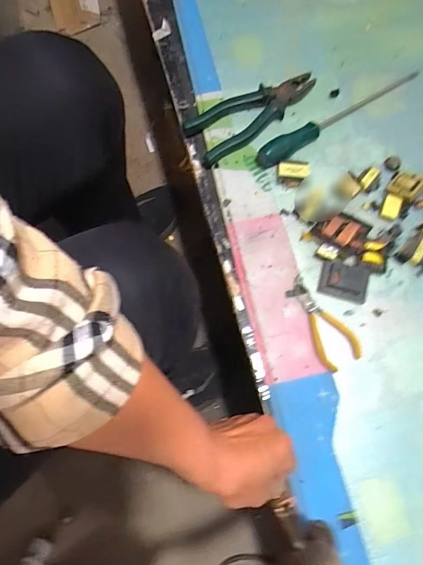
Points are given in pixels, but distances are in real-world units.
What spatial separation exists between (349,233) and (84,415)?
361mm

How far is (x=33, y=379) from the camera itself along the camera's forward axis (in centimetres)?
18.9

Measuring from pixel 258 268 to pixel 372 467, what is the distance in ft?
0.82

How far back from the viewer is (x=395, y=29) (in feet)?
1.85

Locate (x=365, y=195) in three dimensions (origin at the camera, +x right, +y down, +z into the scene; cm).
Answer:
(20.6, -11.6, 48.8)

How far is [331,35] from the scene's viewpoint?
55.9cm

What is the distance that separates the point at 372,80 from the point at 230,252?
0.34 m

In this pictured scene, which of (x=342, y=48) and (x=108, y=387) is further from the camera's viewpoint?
(x=342, y=48)

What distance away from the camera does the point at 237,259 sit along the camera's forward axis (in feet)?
1.53

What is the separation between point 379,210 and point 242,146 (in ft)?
0.66

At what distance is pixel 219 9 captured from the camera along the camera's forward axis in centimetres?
57.3

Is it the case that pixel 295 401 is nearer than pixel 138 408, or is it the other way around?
pixel 138 408

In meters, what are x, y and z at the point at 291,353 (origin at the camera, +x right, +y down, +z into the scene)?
(0.094, 0.083, 0.434)

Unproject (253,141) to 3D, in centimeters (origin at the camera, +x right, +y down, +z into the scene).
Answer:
(5.8, -19.4, 50.4)

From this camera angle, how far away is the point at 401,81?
1.780 feet

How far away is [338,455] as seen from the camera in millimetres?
403

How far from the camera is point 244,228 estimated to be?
47.5cm

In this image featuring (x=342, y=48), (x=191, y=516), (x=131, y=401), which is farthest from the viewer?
(x=191, y=516)

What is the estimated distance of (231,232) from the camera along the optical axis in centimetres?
47.6

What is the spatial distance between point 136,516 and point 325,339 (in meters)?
0.46

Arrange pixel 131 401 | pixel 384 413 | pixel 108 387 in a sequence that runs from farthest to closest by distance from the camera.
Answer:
pixel 384 413
pixel 131 401
pixel 108 387

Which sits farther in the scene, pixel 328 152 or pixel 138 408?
pixel 328 152

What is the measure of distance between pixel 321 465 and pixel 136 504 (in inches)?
15.13
